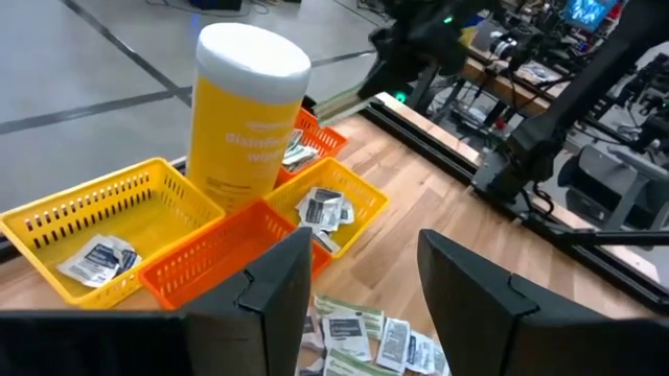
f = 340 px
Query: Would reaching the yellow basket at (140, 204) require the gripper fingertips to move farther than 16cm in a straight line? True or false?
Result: true
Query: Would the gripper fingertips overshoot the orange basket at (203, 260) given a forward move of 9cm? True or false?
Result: false
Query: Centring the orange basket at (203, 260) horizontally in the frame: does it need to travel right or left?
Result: right
